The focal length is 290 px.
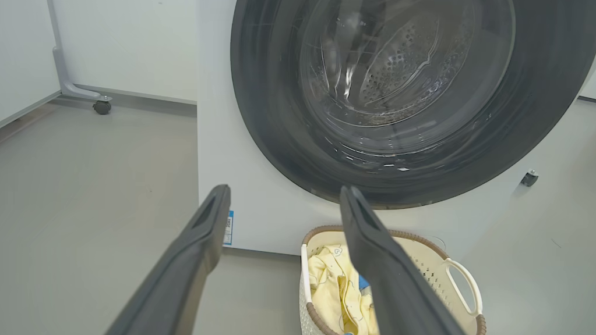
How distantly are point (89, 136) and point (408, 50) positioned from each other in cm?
102.5

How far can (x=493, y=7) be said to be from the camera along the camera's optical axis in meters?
0.364

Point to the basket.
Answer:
[459, 275]

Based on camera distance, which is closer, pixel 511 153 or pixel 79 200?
pixel 511 153

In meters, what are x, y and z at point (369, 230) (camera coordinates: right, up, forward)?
(0.020, -0.018, 0.084)

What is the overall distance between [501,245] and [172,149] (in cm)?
105.3

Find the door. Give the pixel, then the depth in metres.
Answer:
(261, 95), 0.405 metres

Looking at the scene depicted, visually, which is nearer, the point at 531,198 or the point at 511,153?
the point at 511,153

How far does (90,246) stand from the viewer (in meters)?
0.603

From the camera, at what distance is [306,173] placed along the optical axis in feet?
1.541

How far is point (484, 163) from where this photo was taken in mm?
457

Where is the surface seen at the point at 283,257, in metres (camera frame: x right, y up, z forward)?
(-0.033, -0.208, 0.666)

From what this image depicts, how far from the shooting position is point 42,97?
949 mm

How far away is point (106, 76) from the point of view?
3.487 feet

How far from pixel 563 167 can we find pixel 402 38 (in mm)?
1474

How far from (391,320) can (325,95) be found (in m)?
0.425

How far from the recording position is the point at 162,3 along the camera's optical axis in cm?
92.0

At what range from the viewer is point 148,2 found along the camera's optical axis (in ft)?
3.006

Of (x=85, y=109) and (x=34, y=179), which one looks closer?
(x=34, y=179)
